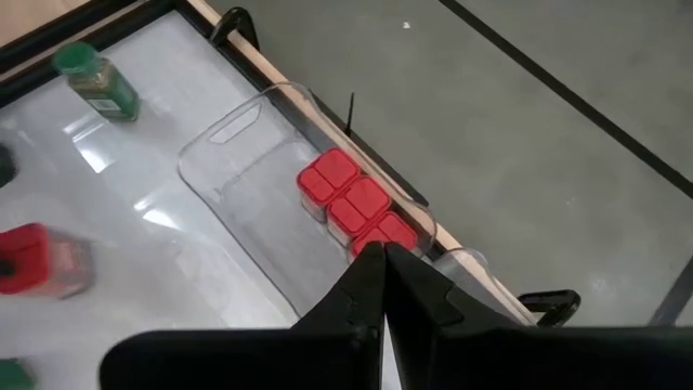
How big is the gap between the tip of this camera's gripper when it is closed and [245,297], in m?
0.36

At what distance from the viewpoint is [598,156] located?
1.54 m

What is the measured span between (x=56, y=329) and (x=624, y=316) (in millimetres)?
1684

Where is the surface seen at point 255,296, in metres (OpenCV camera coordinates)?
(-0.119, 0.122, 0.429)

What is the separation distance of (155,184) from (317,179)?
0.778 feet

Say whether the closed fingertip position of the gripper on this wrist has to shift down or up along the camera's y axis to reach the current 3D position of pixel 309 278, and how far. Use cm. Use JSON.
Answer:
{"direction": "down", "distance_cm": 8.5}

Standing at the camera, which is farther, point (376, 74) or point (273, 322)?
point (376, 74)

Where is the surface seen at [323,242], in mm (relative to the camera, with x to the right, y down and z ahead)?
(-37, 59, 457)

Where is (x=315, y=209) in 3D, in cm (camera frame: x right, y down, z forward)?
(-4.3, 1.6, 41.8)

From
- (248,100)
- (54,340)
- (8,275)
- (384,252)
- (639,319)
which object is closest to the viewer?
(384,252)

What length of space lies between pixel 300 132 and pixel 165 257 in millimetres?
242

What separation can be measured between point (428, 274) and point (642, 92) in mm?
2177

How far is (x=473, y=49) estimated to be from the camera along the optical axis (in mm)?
1703

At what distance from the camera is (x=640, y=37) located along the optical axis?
179.9cm

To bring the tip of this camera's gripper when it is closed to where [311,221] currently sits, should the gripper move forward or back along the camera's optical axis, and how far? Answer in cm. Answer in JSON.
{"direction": "forward", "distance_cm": 35.6}

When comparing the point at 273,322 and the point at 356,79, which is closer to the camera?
the point at 273,322

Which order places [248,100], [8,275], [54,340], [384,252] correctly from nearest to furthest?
[384,252] → [8,275] → [54,340] → [248,100]

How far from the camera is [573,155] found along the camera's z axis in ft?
5.05

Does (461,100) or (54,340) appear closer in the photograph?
(54,340)

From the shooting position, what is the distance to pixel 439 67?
1653mm

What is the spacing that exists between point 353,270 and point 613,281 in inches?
65.75

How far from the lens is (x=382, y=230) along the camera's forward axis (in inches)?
14.91

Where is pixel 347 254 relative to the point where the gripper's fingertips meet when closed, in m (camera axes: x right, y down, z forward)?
(-0.017, 0.055, 0.338)

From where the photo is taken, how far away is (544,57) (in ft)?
5.61

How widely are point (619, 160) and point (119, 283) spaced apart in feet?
6.13

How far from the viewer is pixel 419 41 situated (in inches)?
66.96

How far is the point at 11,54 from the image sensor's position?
1.642 feet
